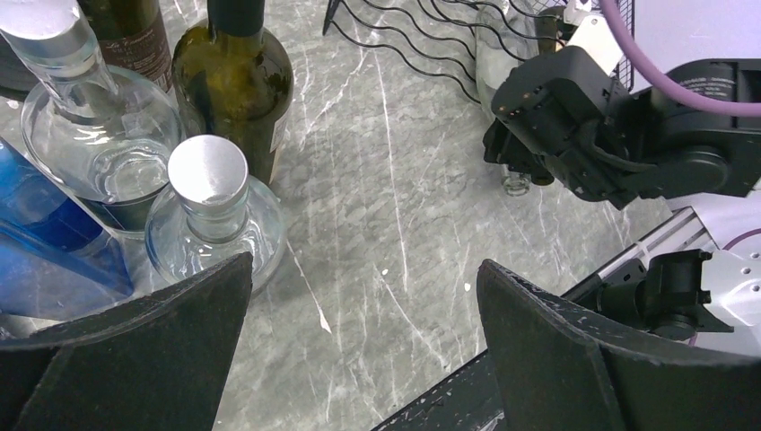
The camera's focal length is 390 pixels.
required jaw opening for the silver cap near 207,168 ... 3.2 cm.
the blue bottle near 65,277 depth value ... 23.0 cm.
camera depth of the silver cap near 207,168 ... 16.8 cm.
depth reading for the dark green wine bottle near 125,21 ... 24.9 cm.
the silver cap near 207,168 → the dark green wine bottle near 125,21 length ... 16.1 cm.
